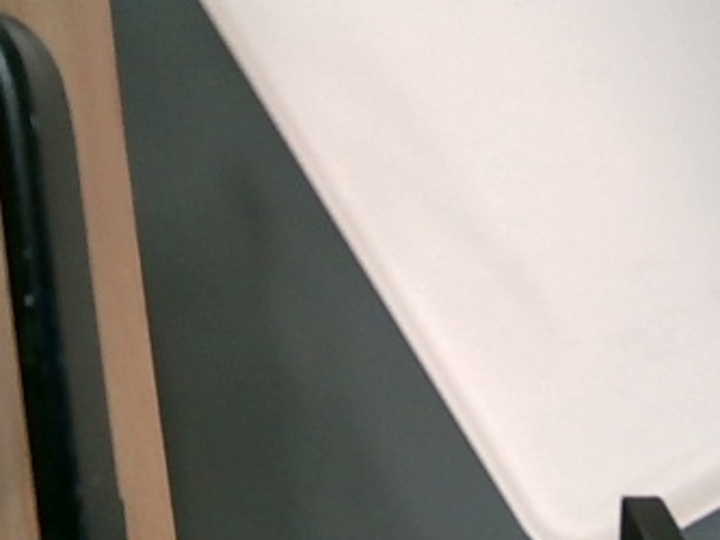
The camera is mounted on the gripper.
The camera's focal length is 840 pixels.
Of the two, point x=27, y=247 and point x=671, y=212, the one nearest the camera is point x=27, y=247.
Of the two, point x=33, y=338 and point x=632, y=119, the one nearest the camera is point x=33, y=338.
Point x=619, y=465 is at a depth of 37 cm.
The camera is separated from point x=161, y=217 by 40 cm.
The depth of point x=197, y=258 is 40 cm.
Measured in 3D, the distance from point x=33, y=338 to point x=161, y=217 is 29 cm.
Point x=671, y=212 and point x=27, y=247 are 30 cm apart.
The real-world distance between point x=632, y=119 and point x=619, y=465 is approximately 16 cm.
